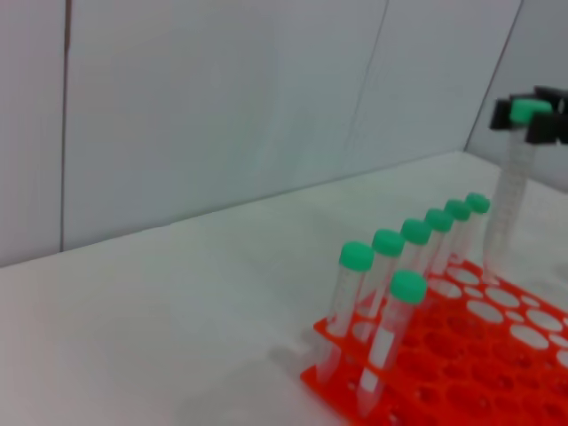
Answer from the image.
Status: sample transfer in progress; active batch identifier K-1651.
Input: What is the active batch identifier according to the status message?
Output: K-1651
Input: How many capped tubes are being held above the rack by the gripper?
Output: One tube
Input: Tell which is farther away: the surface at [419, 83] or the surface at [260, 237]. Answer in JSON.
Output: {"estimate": "surface at [419, 83]"}
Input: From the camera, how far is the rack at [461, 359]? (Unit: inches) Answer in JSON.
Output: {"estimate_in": 14.4}
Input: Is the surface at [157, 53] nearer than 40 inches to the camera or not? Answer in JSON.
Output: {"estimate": true}
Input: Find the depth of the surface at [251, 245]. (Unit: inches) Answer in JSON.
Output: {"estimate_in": 21.6}
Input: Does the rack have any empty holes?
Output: Yes
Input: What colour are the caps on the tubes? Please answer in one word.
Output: Green
